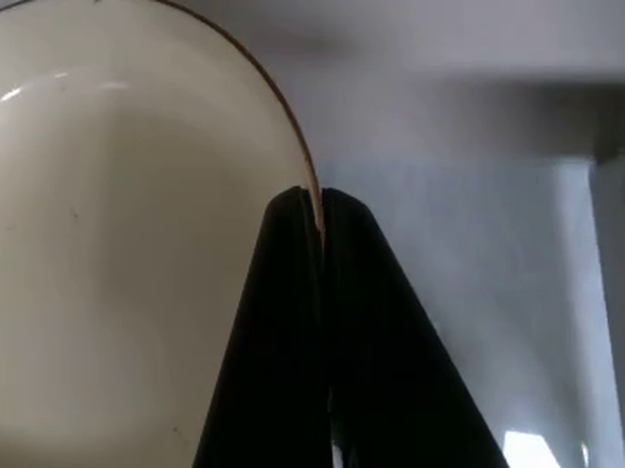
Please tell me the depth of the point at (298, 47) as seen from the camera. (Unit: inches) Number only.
11.8

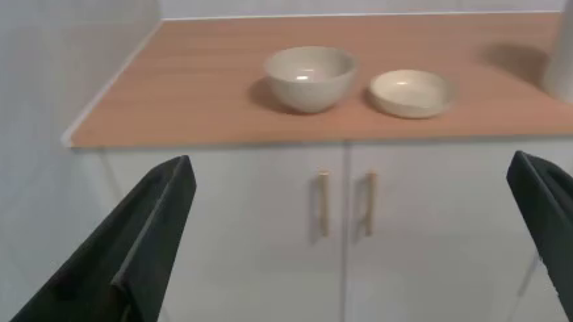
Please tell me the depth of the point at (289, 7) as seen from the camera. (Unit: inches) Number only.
42.3

